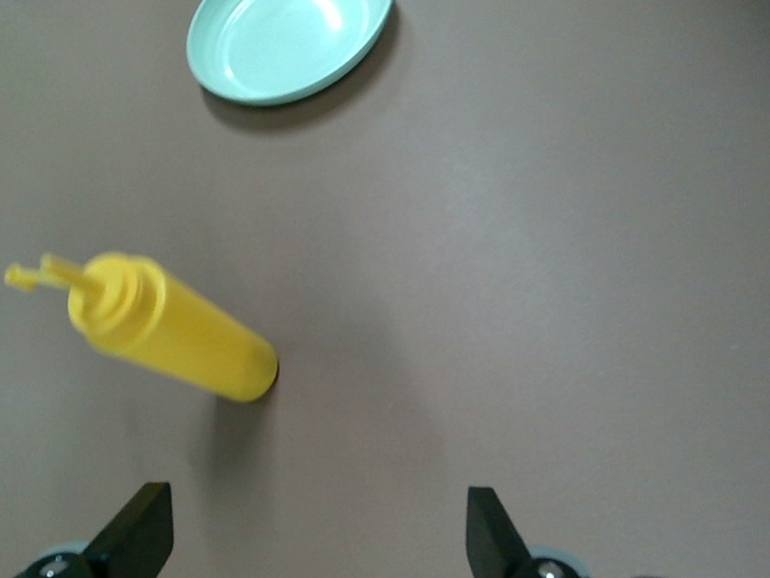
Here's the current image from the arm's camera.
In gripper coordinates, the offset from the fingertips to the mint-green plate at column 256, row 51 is 8 centimetres left, 27 centimetres up and 34 centimetres forward.
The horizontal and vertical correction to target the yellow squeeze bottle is 9 centimetres left and 6 centimetres up.
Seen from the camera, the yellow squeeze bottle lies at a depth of 22 centimetres.
